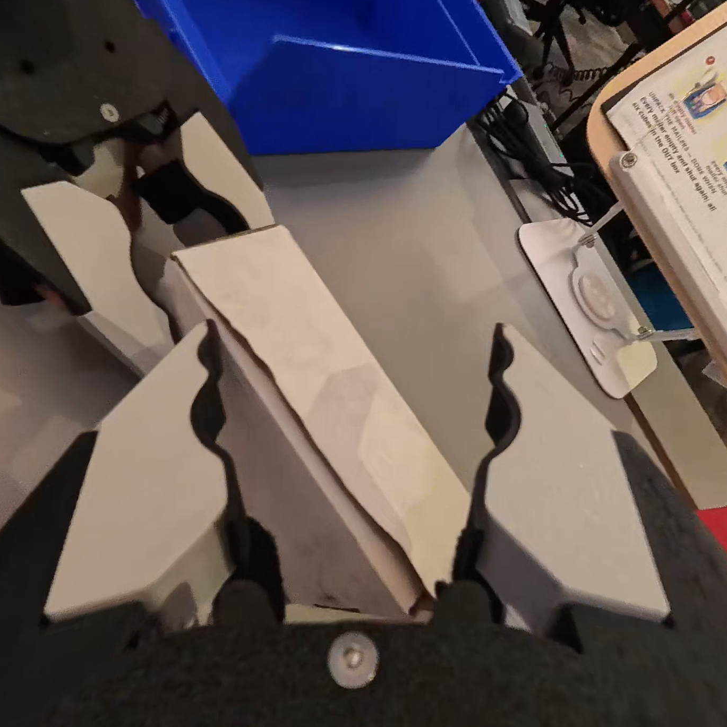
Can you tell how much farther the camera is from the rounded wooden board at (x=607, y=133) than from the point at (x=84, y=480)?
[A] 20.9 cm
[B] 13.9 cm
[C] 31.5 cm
[C]
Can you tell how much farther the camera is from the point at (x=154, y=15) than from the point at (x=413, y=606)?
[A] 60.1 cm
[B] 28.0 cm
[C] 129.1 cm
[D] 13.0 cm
[D]
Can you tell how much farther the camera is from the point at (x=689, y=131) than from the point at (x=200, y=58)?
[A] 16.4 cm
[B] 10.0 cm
[B]
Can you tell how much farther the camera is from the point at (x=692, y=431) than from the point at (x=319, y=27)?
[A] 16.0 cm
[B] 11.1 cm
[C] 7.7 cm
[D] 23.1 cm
[B]
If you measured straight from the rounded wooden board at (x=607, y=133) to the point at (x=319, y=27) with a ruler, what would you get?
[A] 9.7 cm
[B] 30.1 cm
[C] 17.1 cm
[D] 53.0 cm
[B]
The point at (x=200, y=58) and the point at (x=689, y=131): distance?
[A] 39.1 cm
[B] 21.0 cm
[A]
